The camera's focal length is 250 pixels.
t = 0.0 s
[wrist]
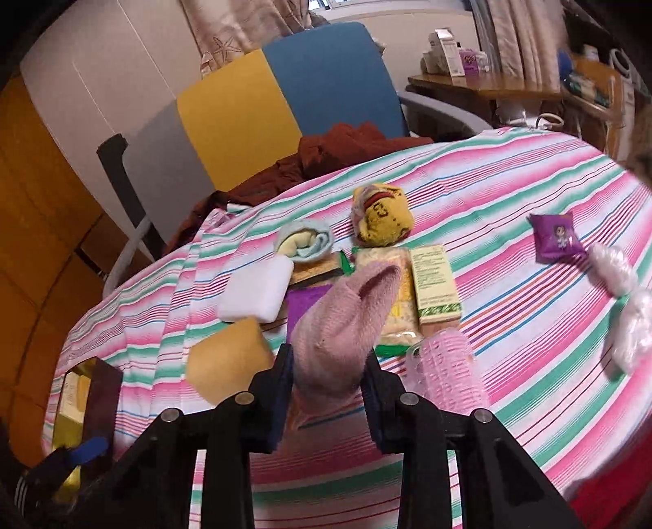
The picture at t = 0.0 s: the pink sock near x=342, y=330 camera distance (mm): 95
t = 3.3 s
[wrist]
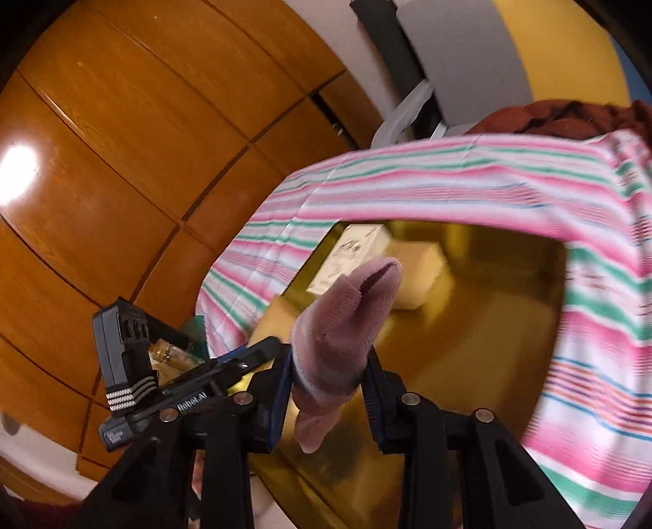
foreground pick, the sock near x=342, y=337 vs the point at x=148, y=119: sock near x=342, y=337
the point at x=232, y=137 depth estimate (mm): 734
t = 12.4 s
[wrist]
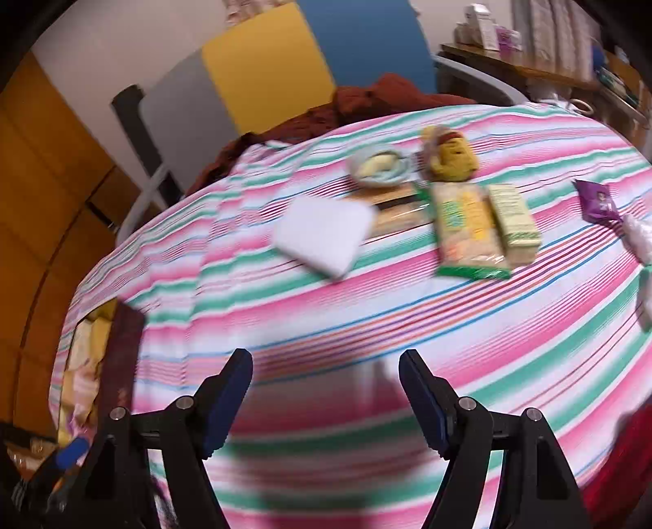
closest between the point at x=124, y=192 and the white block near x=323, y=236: white block near x=323, y=236
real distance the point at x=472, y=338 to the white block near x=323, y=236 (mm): 132
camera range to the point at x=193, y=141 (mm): 758
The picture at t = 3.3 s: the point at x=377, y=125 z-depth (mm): 1145
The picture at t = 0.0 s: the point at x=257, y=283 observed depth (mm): 215
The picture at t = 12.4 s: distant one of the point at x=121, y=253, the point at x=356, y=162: point at x=121, y=253
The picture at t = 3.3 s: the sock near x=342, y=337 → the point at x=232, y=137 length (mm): 903
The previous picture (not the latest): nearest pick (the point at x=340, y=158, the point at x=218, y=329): point at x=218, y=329
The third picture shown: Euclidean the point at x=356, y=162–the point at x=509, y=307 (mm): 177
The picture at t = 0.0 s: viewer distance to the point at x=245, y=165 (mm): 788
